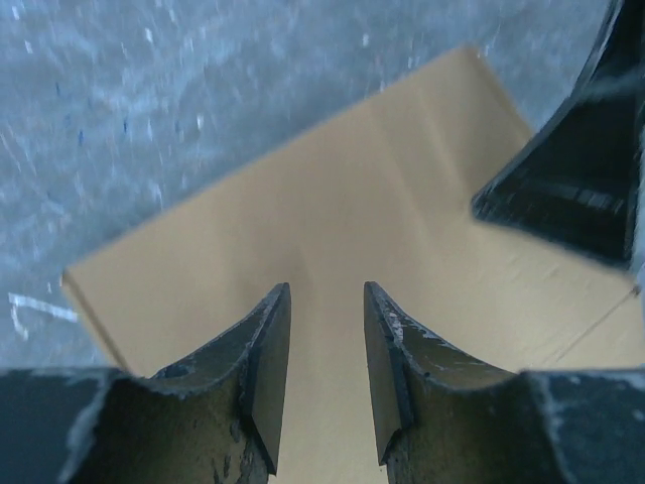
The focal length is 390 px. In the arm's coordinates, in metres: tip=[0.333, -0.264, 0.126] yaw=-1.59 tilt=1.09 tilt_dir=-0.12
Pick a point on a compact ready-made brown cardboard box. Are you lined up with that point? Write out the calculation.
Compact ready-made brown cardboard box: pixel (364, 199)
Spot straight below the gripper: (304, 299)
Offset right in the image ~ 0.032 m
Offset up in the image ~ 0.053 m
Image right, in the arm's axes = (cos(yaw), sin(yaw)) = (cos(-1.59), sin(-1.59)) = (-0.019, -1.000)
Image up, in the arm's axes = (-sin(yaw), cos(yaw)) = (1.000, -0.019)
Move = offset right * image right + offset up * image up = 0.032 * (-0.019, -1.000) + 0.053 * (1.000, -0.019) = (0.052, -0.033) m
Goal = tip + move = (0.333, -0.264) + (0.052, -0.033) = (0.385, -0.297) m
Distance to move = sqrt(0.052**2 + (-0.033)**2) = 0.062 m
Lined up (within 0.02 m)? 0.062 >= 0.02, so no
